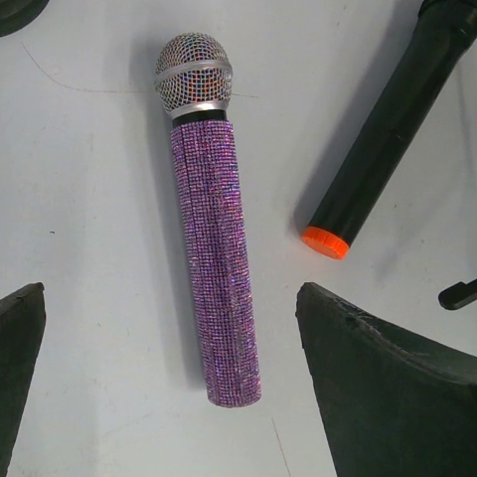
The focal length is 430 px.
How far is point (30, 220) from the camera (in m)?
0.279
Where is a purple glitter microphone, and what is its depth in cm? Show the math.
Position in the image: (213, 248)
Opposite edges: (189, 32), (223, 407)
Span in pixels = sqrt((223 - 189)^2 + (407 - 32)^2) = 377 px
True span ≈ 23.6 cm
Distance from the camera = focal length * true span / span in pixels = 430 * 23.6 / 377 = 26.9 cm
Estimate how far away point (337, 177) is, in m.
0.307
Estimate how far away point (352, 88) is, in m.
0.331
